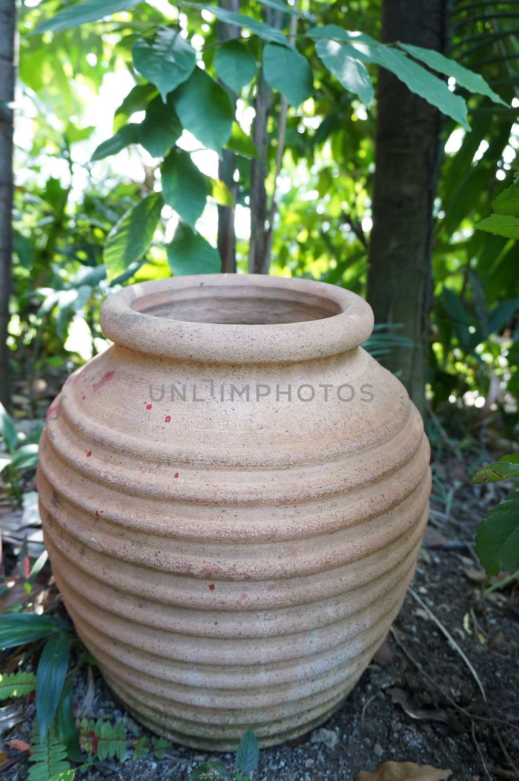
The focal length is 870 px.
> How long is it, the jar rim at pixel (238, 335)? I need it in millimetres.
In real life, the jar rim at pixel (238, 335) is about 272 millimetres long.
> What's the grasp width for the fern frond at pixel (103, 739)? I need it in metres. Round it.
The width of the fern frond at pixel (103, 739) is 0.04 metres.
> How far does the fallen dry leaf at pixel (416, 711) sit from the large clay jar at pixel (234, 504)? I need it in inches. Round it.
The distance from the large clay jar at pixel (234, 504) to the fallen dry leaf at pixel (416, 711) is 17 inches.
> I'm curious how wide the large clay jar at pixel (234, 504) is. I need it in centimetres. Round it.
The large clay jar at pixel (234, 504) is roughly 46 centimetres across.
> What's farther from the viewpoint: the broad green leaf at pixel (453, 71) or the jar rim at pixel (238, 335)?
Depth comparison of the broad green leaf at pixel (453, 71) and the jar rim at pixel (238, 335): the farther is the broad green leaf.
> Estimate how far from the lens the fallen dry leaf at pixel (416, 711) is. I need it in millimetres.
The range from the camera to the fallen dry leaf at pixel (416, 711) is 1038 millimetres.
